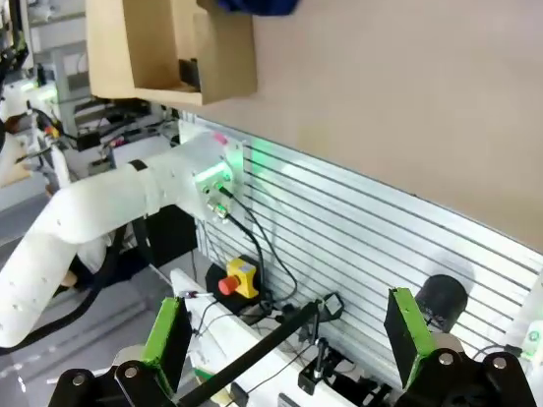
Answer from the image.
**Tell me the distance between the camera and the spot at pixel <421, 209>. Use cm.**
49.1

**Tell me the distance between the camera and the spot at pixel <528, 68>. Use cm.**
22.3

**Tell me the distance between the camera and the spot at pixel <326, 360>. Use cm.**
71.4

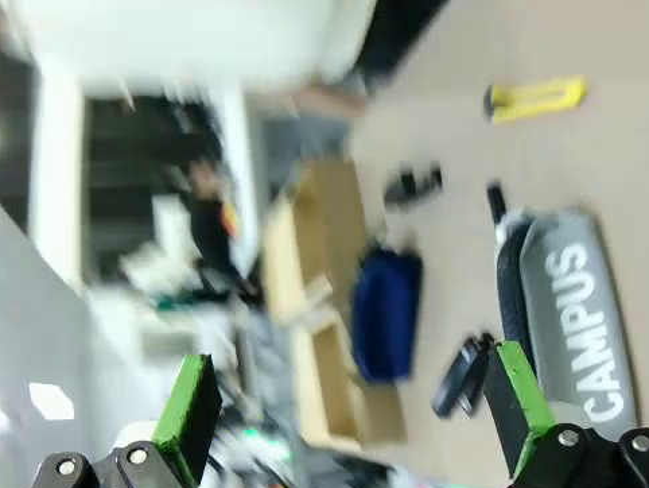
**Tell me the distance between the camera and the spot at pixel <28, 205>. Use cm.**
516.3

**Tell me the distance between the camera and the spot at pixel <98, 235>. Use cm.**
570.0

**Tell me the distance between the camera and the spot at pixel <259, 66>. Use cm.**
71.3

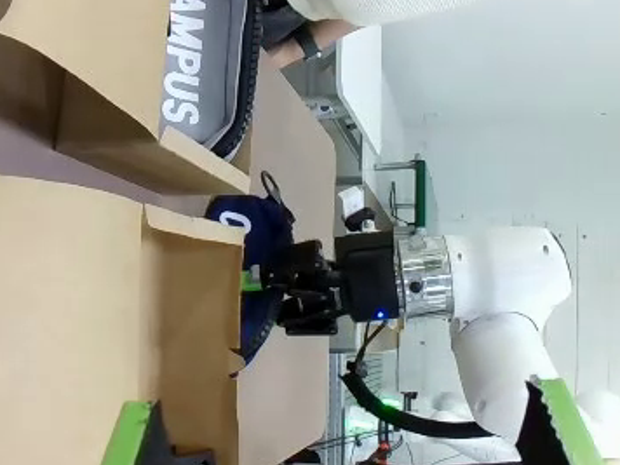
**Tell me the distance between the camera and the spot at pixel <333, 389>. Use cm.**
202.7

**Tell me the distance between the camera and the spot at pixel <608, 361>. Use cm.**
320.4

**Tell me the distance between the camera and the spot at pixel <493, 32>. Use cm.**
271.4

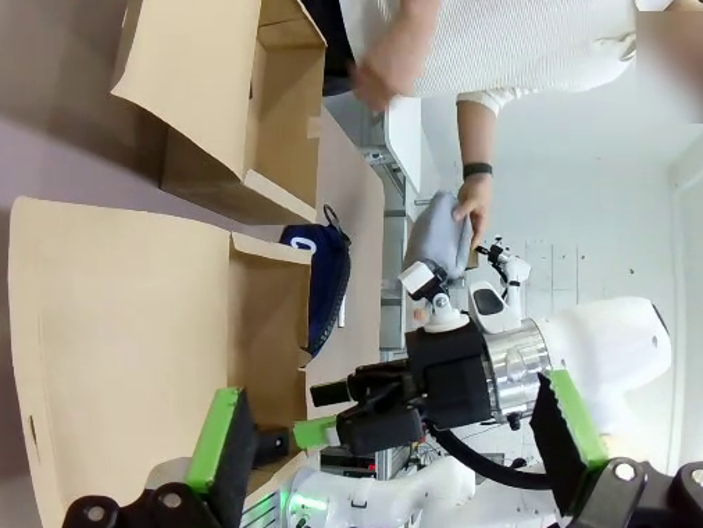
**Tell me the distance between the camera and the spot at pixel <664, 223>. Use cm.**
318.5

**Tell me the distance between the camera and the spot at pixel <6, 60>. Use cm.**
25.9

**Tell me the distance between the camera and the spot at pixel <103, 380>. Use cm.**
26.0

